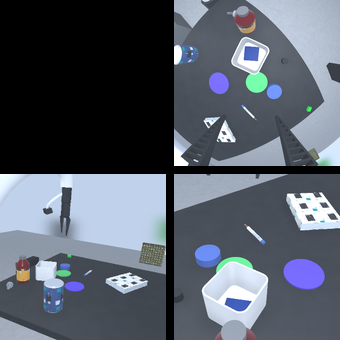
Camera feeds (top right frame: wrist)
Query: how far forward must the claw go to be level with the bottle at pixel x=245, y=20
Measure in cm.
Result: 12.7 cm
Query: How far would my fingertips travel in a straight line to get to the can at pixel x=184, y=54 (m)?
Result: 0.311 m
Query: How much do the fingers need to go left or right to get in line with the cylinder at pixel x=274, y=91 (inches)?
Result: 3.0 in to the right
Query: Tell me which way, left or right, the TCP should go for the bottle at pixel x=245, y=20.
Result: left
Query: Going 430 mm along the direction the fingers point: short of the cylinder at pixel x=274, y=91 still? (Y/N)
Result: N
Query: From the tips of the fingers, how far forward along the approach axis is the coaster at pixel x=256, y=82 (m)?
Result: 0.227 m
